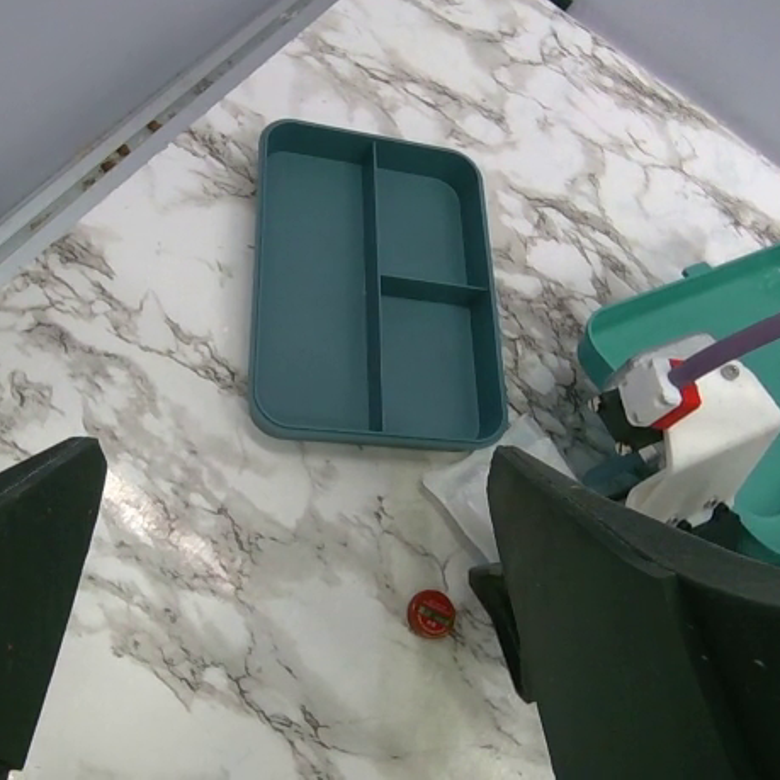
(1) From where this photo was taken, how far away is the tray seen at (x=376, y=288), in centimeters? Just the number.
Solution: 41.8
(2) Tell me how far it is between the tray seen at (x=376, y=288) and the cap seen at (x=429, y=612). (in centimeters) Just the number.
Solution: 19.5
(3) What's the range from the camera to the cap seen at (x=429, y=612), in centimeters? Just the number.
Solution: 36.4
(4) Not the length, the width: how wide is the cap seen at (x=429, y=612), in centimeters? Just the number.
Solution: 2.8
